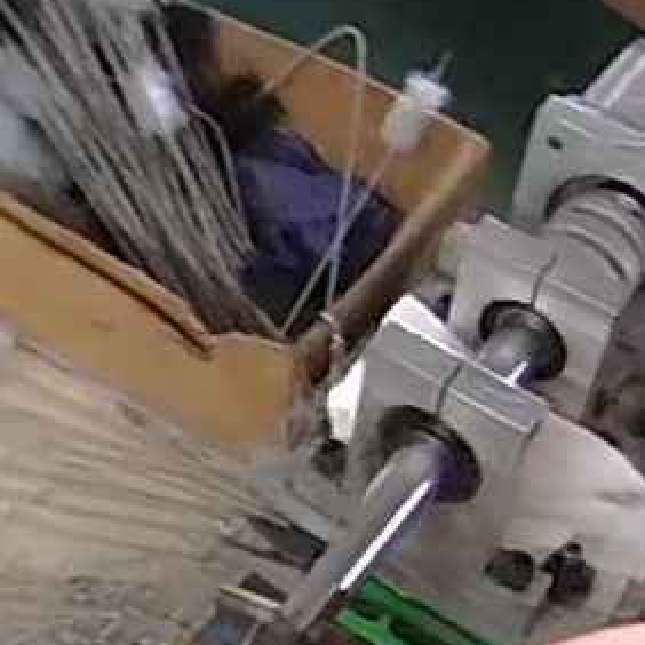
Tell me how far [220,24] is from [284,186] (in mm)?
97

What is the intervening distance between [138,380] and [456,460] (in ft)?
0.683

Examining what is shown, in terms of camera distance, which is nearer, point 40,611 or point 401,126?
point 40,611

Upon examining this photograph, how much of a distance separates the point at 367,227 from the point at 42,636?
0.894ft

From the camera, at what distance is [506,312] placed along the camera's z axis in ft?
1.618

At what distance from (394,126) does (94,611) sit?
27.4cm

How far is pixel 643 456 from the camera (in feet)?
1.797

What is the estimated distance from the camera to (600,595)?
49.7cm

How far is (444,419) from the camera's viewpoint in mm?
438

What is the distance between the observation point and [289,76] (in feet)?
2.287

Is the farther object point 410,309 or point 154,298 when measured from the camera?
point 154,298

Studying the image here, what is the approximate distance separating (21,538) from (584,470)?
9.74 inches

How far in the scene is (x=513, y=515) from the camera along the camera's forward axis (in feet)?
1.656

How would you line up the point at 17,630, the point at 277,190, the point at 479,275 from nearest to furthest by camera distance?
the point at 479,275 → the point at 17,630 → the point at 277,190

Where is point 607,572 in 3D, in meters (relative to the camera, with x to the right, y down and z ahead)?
(0.106, 0.093, 0.499)

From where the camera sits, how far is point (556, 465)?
1.650 ft

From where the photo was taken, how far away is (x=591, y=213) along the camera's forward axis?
1.705 feet

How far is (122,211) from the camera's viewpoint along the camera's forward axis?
64.2 cm

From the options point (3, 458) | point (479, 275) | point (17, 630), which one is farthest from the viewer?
point (3, 458)

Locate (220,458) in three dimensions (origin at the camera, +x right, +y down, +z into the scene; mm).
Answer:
(-48, 63, 621)

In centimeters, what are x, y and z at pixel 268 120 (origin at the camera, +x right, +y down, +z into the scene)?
(-2.9, -11.0, 71.6)

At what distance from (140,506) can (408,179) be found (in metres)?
0.215

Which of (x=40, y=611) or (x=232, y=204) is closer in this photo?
(x=40, y=611)
